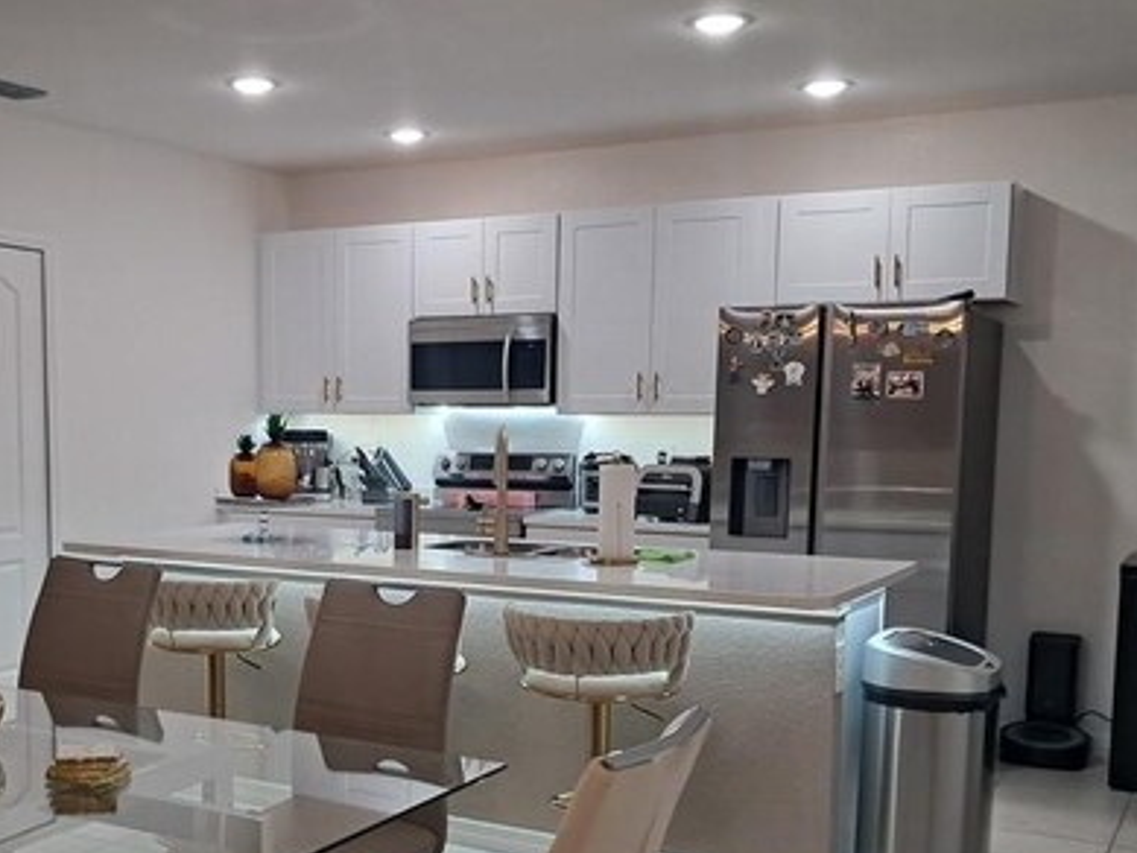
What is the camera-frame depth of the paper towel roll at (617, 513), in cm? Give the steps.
Opposite edges: (618, 462), (615, 564)
Physical size across the line of sight ≈ 30.7 cm
Size in pixels = √((618 − 615)² + (564 − 462)²) = 102 px
Focal length ≈ 1360 px
Depth = focal length × physical size / size in pixels = 1360 × 30.7 / 102 = 409.3 cm
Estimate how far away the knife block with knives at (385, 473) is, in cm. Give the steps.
Opposite edges: (354, 451), (415, 495)
Physical size across the line of sight ≈ 38.7 cm
Size in pixels = √((415 − 354)² + (495 − 451)²) = 75 px
Depth = focal length × physical size / size in pixels = 1360 × 38.7 / 75 = 701.8 cm
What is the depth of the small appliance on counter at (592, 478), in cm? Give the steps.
Opposite edges: (592, 451), (592, 514)
Physical size across the line of sight ≈ 30.1 cm
Size in pixels = 514 − 451 = 63 px
Depth = focal length × physical size / size in pixels = 1360 × 30.1 / 63 = 649.8 cm
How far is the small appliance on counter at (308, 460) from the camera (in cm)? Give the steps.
Opposite edges: (308, 427), (308, 493)
Physical size across the line of sight ≈ 34.6 cm
Size in pixels = 493 − 427 = 66 px
Depth = focal length × physical size / size in pixels = 1360 × 34.6 / 66 = 713.0 cm
